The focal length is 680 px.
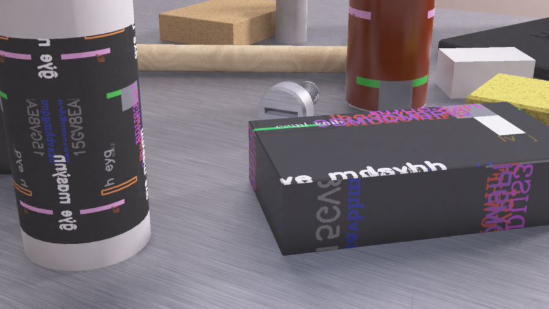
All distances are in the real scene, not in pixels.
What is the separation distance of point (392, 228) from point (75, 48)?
179 mm

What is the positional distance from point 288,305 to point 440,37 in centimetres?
55.2

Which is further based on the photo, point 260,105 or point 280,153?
point 260,105

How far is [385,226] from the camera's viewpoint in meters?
0.35

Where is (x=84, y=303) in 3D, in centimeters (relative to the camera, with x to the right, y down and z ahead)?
(-8.6, 6.7, 30.9)

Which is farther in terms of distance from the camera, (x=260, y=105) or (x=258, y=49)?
(x=258, y=49)

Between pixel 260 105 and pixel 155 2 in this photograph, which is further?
pixel 155 2

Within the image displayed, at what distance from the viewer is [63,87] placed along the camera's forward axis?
298 mm

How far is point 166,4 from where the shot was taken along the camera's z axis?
3.193ft

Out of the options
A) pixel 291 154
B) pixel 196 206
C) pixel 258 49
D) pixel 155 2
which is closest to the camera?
pixel 291 154

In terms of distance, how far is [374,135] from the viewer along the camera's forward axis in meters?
0.39

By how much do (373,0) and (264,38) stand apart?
0.928 ft

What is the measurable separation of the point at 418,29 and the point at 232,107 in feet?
0.52

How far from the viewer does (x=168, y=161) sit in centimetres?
45.7

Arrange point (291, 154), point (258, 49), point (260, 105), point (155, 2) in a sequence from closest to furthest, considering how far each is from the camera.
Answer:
point (291, 154) → point (260, 105) → point (258, 49) → point (155, 2)

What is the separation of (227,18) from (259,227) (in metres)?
0.41

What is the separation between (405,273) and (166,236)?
126mm

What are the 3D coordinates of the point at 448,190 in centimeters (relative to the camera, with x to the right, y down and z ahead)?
(9.0, 1.9, 35.2)

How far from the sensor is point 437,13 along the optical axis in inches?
36.15

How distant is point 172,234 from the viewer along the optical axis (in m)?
0.37

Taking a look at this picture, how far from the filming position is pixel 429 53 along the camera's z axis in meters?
0.53

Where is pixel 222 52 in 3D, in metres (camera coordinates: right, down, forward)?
(-0.049, -0.095, 0.639)

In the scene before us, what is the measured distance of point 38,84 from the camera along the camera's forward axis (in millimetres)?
297
